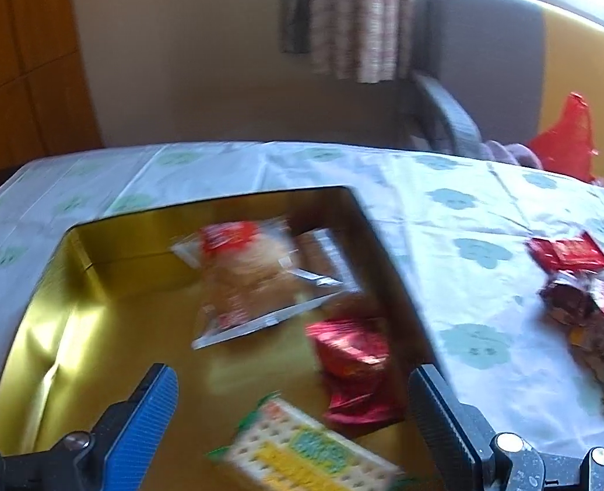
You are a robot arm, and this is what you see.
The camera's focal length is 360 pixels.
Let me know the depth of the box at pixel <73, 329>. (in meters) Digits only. 0.265
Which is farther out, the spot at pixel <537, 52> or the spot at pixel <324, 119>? spot at pixel <324, 119>
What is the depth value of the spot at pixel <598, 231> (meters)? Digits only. 0.377
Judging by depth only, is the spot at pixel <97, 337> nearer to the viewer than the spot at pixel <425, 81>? Yep.
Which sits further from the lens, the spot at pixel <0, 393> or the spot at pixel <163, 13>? spot at pixel <163, 13>
